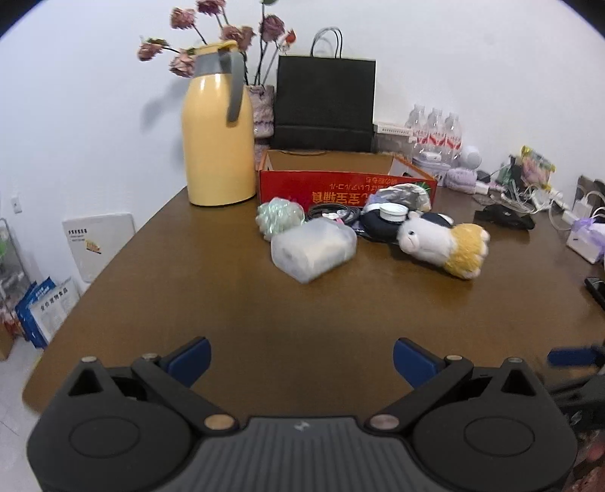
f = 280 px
From the camera's point of view, which is nearer: the spot @ (382, 223) or the open red cardboard box @ (340, 186)?
the spot @ (382, 223)

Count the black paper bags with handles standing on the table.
One

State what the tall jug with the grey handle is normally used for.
Keeping drinks hot or cold

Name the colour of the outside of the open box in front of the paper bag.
Red

How far is the black paper bag @ (325, 102) from me, looking through this camera?
It's 61.9 centimetres away.

